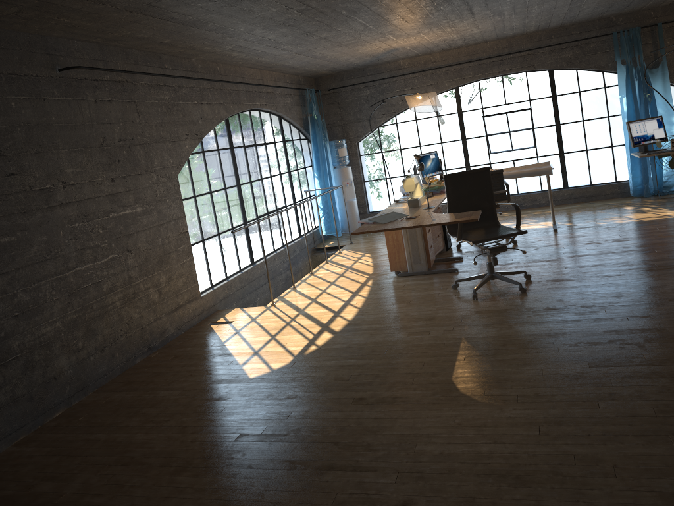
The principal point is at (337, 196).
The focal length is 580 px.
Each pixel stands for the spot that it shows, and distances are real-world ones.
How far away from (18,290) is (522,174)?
208 inches

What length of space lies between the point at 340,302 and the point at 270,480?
8.94ft

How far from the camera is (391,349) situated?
13.0 ft

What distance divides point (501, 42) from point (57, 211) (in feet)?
21.8

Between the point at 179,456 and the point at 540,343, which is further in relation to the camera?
the point at 540,343

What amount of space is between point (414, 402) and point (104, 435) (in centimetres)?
179

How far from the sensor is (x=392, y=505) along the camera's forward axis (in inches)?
90.3

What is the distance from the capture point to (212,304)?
5.68 meters

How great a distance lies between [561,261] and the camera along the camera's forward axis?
17.8 ft

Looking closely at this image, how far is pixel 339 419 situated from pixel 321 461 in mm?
394

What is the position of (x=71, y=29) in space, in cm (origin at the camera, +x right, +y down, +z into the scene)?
(-185, -116, 404)

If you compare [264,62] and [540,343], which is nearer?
[540,343]

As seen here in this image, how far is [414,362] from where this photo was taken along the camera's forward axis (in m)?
3.66

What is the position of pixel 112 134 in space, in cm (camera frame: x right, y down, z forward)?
(-179, -50, 462)

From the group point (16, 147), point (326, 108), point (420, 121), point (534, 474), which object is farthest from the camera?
point (420, 121)

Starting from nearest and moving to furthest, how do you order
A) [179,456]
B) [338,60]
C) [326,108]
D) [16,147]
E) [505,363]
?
1. [179,456]
2. [505,363]
3. [16,147]
4. [338,60]
5. [326,108]

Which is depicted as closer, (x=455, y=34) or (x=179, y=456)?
(x=179, y=456)

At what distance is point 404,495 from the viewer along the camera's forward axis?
2.35 m

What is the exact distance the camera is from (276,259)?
7.20 metres

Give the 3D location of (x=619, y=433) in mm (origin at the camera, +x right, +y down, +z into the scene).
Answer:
(1228, 1029, 2529)

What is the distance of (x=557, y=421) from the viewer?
271 centimetres

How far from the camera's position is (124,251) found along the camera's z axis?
15.0 ft

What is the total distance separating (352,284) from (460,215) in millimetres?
1816
